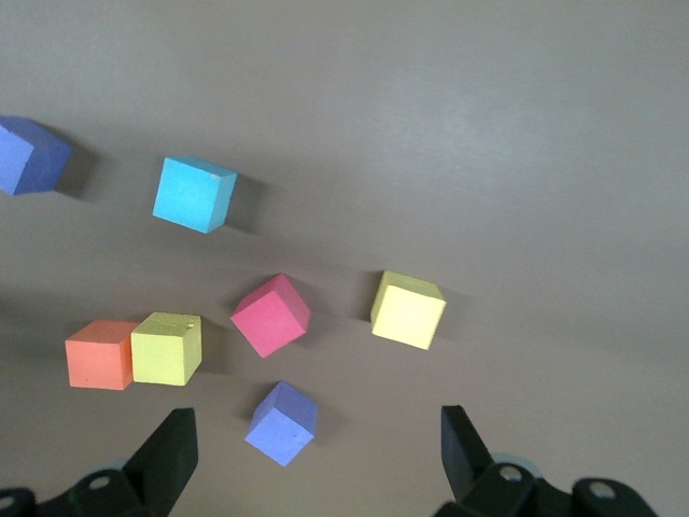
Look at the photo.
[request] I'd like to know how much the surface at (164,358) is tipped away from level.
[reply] 1 deg
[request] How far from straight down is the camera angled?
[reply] 15 deg
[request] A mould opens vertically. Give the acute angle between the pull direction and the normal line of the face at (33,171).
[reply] 89 deg
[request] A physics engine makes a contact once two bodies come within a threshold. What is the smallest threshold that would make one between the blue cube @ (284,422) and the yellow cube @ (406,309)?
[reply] 0.140 m
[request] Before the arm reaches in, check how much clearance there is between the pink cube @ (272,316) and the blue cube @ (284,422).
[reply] 0.066 m
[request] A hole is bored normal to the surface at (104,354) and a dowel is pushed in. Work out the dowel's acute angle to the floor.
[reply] 89 deg
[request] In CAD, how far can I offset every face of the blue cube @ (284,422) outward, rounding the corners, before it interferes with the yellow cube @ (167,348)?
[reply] 0.087 m
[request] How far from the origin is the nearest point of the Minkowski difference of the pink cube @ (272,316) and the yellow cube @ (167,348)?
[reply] 0.059 m
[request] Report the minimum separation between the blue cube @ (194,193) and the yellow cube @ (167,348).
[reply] 0.120 m
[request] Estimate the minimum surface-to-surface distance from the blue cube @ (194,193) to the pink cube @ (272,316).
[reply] 0.079 m
